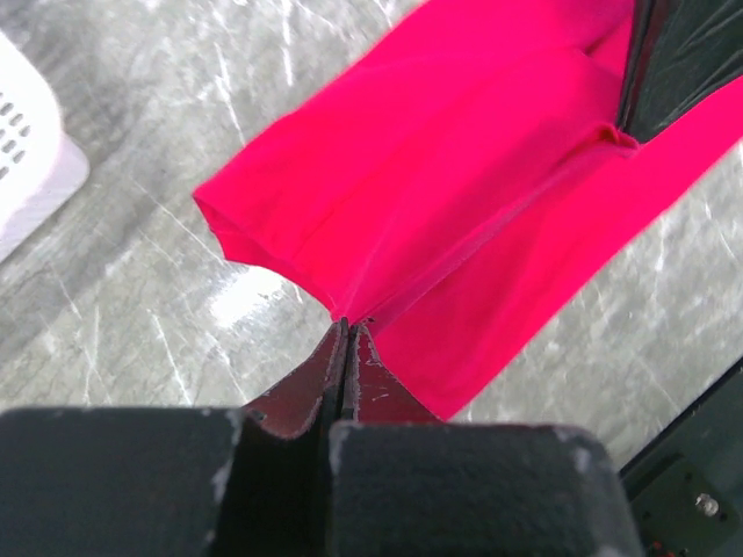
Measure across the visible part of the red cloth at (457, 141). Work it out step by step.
Real size ≈ 21.8 cm
Edges: (370, 52), (589, 276)
Size in the image = √((589 - 370)² + (276 - 52)²) = 313 px
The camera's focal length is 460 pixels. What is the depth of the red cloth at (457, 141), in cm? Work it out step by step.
Depth = focal length × real size / size in the image = 460 × 21.8 / 313 = 32.0 cm
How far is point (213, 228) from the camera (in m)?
0.310
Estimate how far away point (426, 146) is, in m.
0.295
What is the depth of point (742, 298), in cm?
33.0
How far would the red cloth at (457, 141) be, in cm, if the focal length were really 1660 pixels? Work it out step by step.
Depth = focal length × real size / size in the image = 1660 × 21.8 / 313 = 115.6 cm
